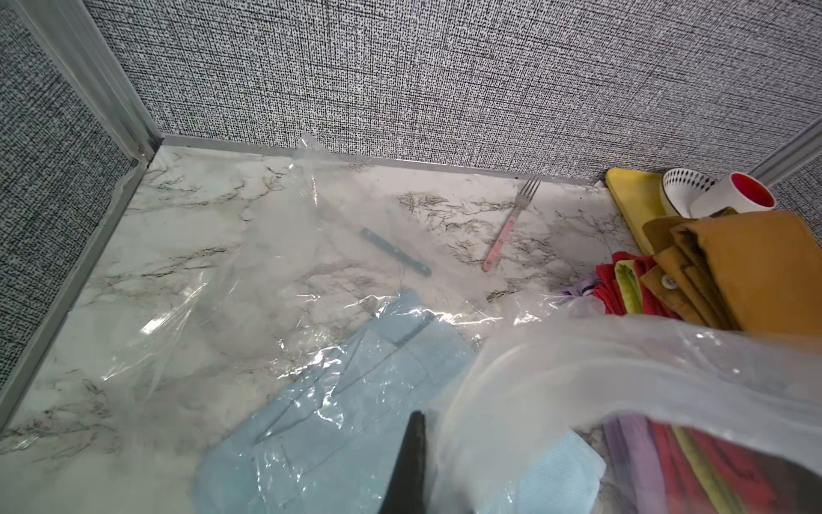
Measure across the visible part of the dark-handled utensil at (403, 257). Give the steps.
Actual size ≈ 11.6 cm
Edge pixels: (361, 230), (431, 275)
Size in the image = √((431 − 361)² + (275 − 230)²) = 83 px
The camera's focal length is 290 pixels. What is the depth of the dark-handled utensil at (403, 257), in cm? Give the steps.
Distance = focal length × actual size ÷ size in the image = 290 × 11.6 ÷ 83 = 40.5 cm
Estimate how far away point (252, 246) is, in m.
0.36
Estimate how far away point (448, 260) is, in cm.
41.2
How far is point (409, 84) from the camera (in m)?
0.43
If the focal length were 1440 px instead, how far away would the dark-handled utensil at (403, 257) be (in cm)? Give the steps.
Distance = focal length × actual size ÷ size in the image = 1440 × 11.6 ÷ 83 = 201.3 cm
